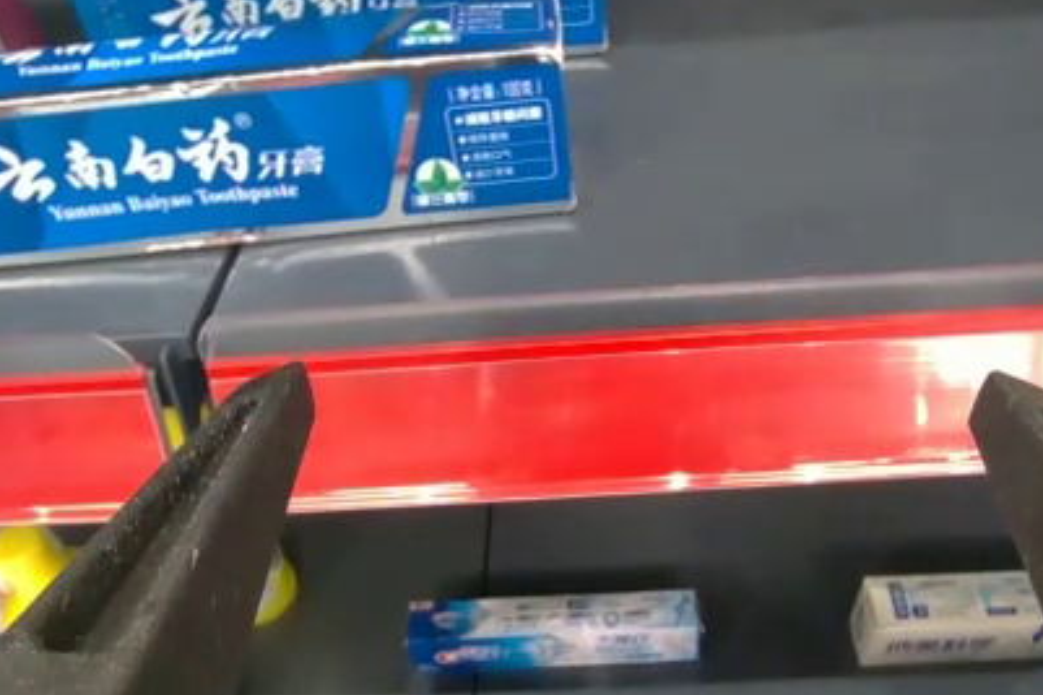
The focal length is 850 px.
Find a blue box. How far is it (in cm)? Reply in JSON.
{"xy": [370, 121], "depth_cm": 21.5}
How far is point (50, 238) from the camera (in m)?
0.232
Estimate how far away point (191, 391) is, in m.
0.216
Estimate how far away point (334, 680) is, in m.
0.620
